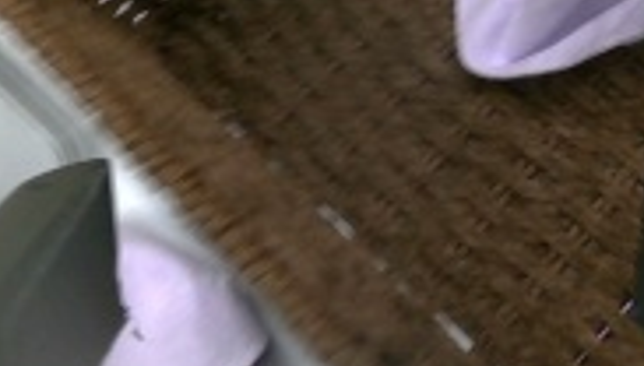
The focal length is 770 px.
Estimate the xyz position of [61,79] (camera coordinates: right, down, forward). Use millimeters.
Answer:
(-59, -24, 172)

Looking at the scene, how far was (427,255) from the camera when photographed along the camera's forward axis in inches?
10.41

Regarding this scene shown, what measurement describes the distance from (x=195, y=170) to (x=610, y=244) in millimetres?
154

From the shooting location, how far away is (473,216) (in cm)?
26.4

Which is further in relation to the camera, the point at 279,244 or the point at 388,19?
the point at 388,19

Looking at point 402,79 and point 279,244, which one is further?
point 402,79

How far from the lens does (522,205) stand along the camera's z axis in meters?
0.26

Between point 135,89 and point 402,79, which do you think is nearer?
point 135,89

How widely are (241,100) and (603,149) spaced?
0.423 ft

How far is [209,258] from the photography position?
11.00 inches

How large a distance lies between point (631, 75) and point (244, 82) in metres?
0.14

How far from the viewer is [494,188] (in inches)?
10.41

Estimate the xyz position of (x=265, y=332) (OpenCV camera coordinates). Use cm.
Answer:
(-2.0, 5.3, 27.2)

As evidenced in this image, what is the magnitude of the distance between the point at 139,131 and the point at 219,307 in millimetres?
122

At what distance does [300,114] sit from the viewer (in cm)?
27.8

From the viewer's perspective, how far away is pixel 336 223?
0.27 m

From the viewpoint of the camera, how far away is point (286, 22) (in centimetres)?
28.4

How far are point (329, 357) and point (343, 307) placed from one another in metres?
0.02

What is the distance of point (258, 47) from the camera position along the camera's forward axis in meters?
0.28

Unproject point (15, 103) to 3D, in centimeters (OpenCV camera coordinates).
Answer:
(-12.1, -3.1, 30.0)
